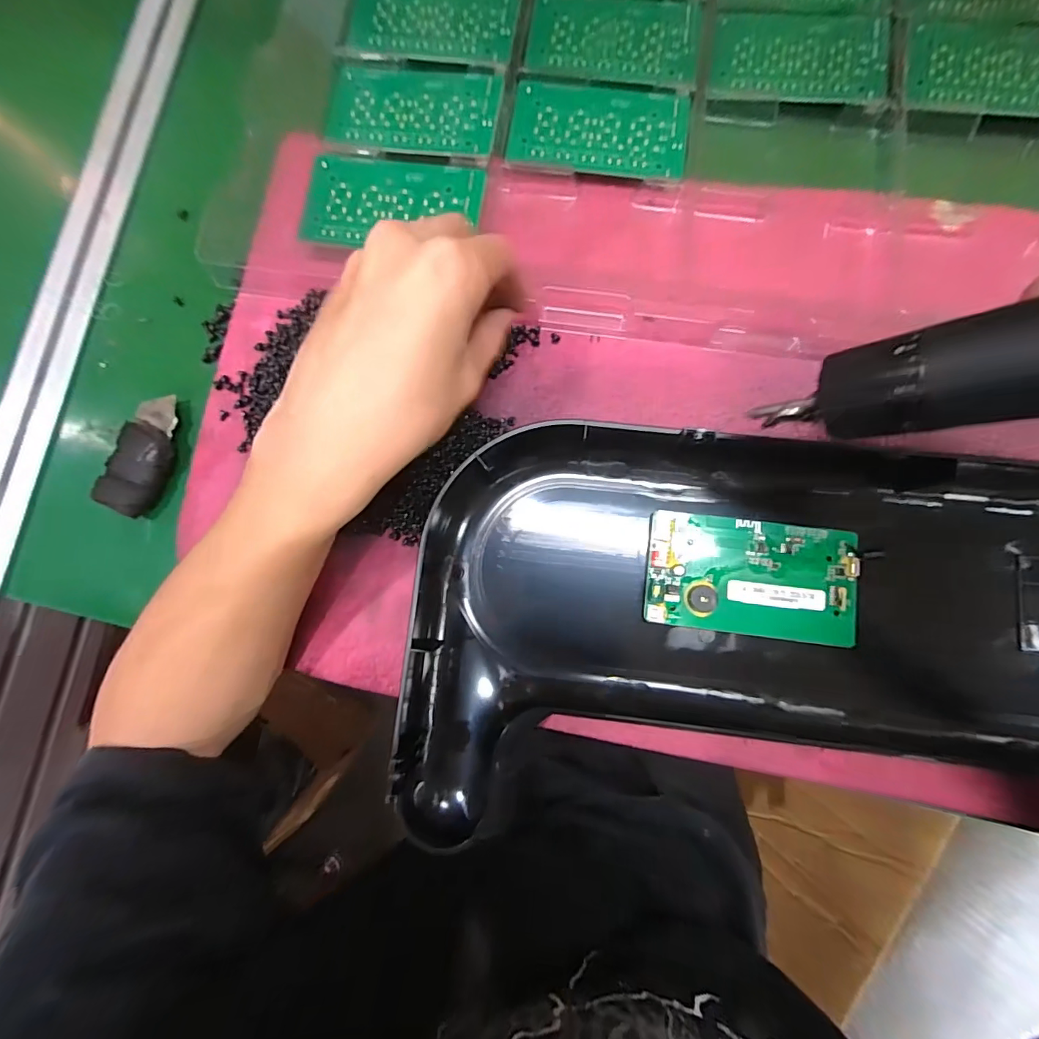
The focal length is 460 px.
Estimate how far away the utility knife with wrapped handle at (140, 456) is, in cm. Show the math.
Edges: (175, 395), (117, 513)
Physical size: about 7.8 cm
Size in pixels = sqrt((175 - 117)^2 + (513 - 395)^2) = 131 px
Distance from the camera = focal length * physical size / size in pixels = 460 * 7.8 / 131 = 27.4 cm
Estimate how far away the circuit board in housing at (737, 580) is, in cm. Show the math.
Edges: (646, 565), (858, 592)
Physical size: about 11.3 cm
Size in pixels = sqrt((858 - 646)^2 + (592 - 565)^2) = 214 px
Distance from the camera = focal length * physical size / size in pixels = 460 * 11.3 / 214 = 24.3 cm
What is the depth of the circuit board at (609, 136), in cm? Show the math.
Edges: (510, 120), (688, 140)
Physical size: about 10.9 cm
Size in pixels = sqrt((688 - 510)^2 + (140 - 120)^2) = 179 px
Distance from the camera = focal length * physical size / size in pixels = 460 * 10.9 / 179 = 28.0 cm
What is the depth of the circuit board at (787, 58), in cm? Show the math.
Edges: (711, 55), (887, 60)
Physical size: about 11.0 cm
Size in pixels = sqrt((887 - 711)^2 + (60 - 55)^2) = 176 px
Distance from the camera = focal length * physical size / size in pixels = 460 * 11.0 / 176 = 28.8 cm
